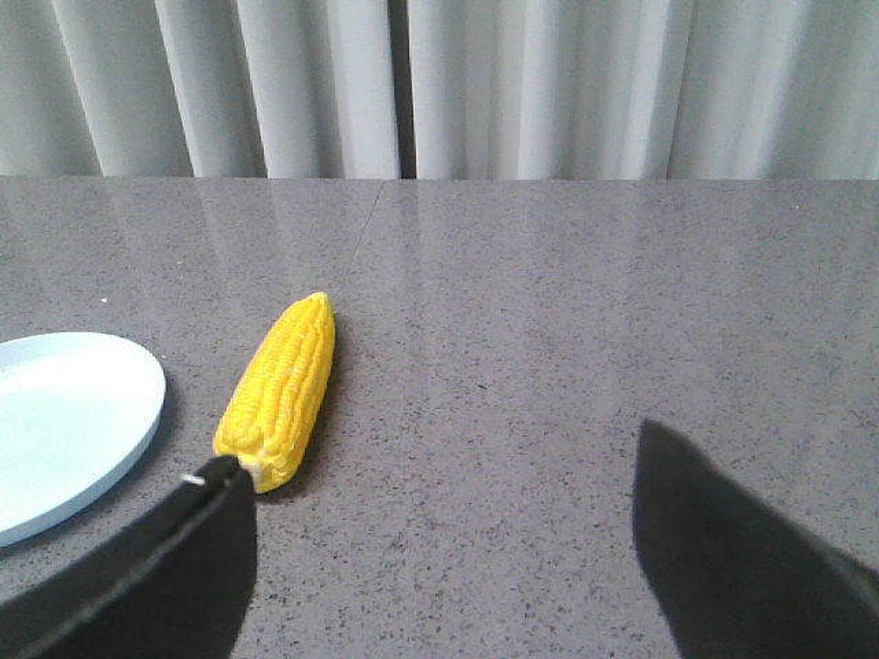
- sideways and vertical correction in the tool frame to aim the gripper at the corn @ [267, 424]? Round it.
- 9 centimeters to the left; 11 centimeters down
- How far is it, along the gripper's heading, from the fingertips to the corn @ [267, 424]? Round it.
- roughly 22 centimeters
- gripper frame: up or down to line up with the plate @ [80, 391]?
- down
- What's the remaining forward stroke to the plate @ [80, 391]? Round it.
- roughly 30 centimeters
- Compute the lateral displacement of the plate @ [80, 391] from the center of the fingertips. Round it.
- 24 centimeters to the left
